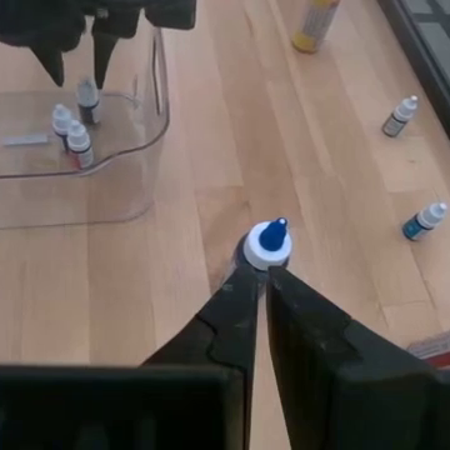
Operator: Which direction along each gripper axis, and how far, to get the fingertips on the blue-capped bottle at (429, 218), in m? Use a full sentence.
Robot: It's 0.165 m right, 0.059 m down and 0.228 m forward in the gripper's frame.
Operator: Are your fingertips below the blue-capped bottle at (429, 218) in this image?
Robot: Yes.
